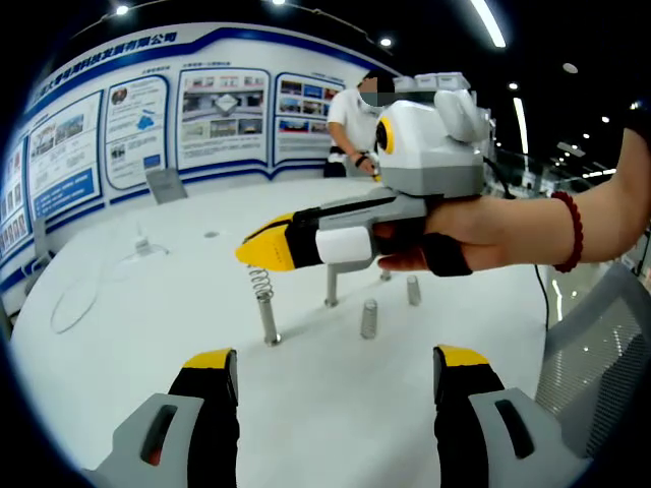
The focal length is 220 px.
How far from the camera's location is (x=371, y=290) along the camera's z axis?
11.26 inches

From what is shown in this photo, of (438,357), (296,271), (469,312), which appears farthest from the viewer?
(296,271)

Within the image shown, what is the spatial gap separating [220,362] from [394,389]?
142mm

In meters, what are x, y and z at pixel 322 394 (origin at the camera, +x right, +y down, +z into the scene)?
(-0.007, 0.120, 0.148)

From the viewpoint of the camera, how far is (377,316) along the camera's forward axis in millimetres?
240

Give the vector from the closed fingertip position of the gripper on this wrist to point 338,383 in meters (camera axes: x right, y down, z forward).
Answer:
(0.002, 0.057, 0.044)

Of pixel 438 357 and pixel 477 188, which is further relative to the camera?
pixel 477 188

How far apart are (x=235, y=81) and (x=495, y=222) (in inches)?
92.99

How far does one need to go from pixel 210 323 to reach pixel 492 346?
329mm

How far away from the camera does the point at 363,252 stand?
0.117 m

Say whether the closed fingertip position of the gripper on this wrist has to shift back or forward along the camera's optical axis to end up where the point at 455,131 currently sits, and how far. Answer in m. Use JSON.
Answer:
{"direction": "back", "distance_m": 0.018}

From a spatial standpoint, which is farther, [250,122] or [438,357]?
[250,122]

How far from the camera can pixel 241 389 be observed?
0.144m

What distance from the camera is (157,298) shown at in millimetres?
230

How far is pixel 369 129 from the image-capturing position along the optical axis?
1.387 metres

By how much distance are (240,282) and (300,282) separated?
88mm

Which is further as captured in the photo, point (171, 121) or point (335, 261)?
point (171, 121)

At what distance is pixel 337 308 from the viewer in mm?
252

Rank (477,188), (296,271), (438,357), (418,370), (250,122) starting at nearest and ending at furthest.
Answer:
1. (438,357)
2. (477,188)
3. (418,370)
4. (296,271)
5. (250,122)

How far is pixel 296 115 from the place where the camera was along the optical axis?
2.058m

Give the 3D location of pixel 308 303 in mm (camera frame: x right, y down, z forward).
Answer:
(-28, 66, 257)

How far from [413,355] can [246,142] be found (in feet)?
7.425

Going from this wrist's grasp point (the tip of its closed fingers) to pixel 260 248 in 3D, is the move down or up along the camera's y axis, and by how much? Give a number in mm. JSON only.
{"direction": "up", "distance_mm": 59}

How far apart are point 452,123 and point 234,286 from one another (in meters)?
0.302

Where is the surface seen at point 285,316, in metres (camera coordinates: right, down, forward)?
(-0.053, 0.077, 0.234)

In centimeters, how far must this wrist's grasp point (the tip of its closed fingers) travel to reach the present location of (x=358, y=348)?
9.3

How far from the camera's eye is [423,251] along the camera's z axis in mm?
157
